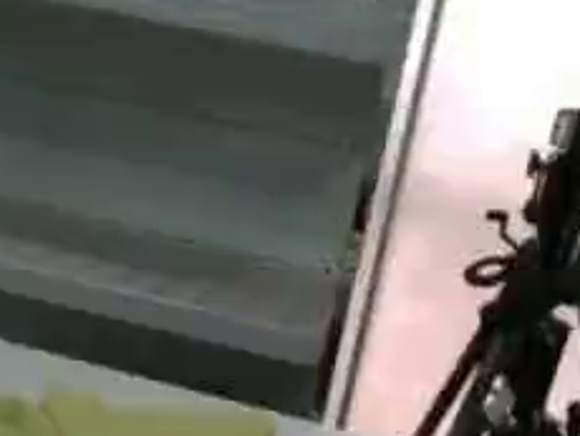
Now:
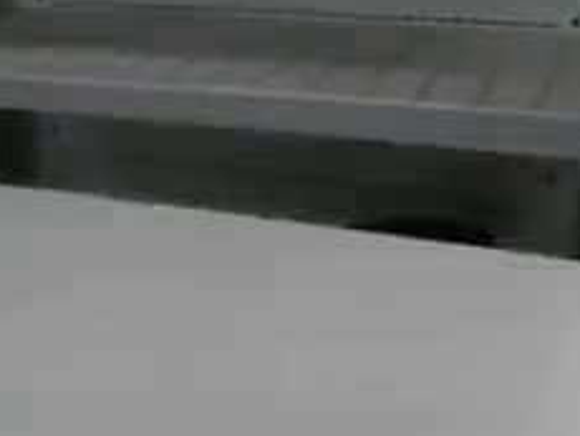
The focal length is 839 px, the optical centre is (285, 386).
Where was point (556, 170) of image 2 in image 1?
[296, 369]
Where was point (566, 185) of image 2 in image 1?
[304, 380]
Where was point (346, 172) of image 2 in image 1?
[138, 356]
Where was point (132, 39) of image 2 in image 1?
out of view
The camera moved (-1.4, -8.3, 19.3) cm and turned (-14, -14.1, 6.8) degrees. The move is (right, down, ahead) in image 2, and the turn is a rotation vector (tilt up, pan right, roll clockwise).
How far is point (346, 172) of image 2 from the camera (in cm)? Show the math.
In image 1: (138, 356)
Lens distortion: small
Without the rotation = (138, 356) rotated by (14, 14.1, -6.8) degrees = (330, 152)
Parallax in y = 152 - 172 = -20 px
Pixels from centre = 152 - 386 = -234 px
Depth = (focal length * move down - pixels from centre * move ahead) / parallax = (839 * (-8.3) - (-234) * 19.3) / (-20) = (-6963.7 - (-4516.2)) / (-20) = -2447.5 / (-20) = 122.4 cm
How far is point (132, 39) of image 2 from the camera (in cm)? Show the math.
In image 1: out of view, so can't triangulate
Depth by eye ≈ 105.5 cm
